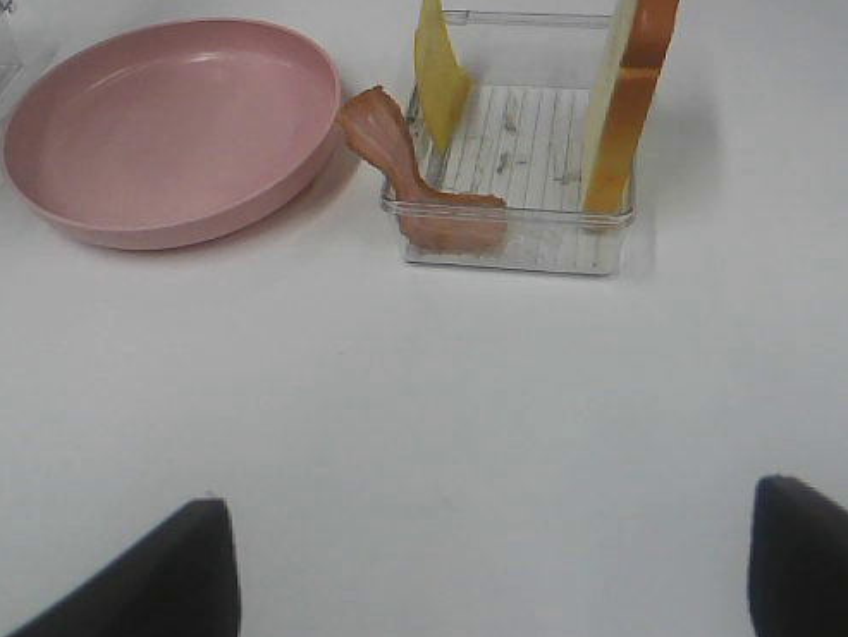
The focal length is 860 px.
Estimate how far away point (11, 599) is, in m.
0.36
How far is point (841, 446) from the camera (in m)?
0.40
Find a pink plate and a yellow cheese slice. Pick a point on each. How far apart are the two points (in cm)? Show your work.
Pink plate: at (176, 131), depth ~ 55.5 cm
Yellow cheese slice: at (442, 83), depth ~ 53.9 cm
Offset across the image ~ 17.4 cm
Depth offset = 55.5 - 53.9 = 1.6 cm
Straight-line distance = sqrt(offset across the image**2 + depth offset**2) = sqrt(17.4**2 + 1.6**2) = 17.5 cm
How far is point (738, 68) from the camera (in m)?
0.59
